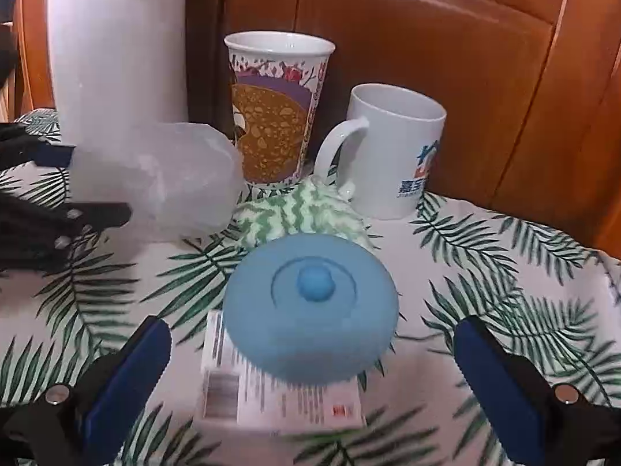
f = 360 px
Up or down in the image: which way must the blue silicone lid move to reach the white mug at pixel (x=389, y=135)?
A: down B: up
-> B
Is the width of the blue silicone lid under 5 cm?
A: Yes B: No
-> B
